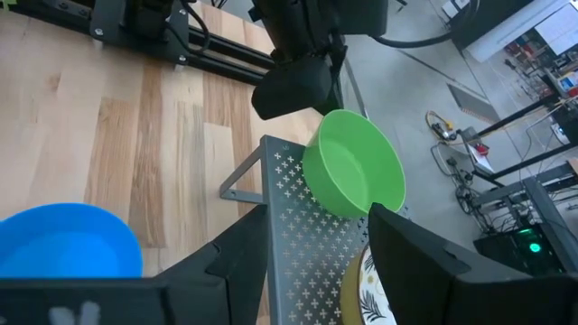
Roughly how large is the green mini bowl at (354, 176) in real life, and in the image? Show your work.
Physical size ≈ 11.1 cm
Opposite edges: (342, 110), (361, 216)
Size in the image = √((361 − 342)² + (216 − 110)²) = 108 px
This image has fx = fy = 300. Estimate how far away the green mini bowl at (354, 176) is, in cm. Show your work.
Depth = focal length × physical size ÷ size in the image = 300 × 11.1 ÷ 108 = 30.8 cm
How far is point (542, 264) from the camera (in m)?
2.106
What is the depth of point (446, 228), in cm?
227.4
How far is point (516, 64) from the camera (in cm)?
437.8
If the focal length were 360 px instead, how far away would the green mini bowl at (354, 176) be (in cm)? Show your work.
Depth = focal length × physical size ÷ size in the image = 360 × 11.1 ÷ 108 = 37.0 cm
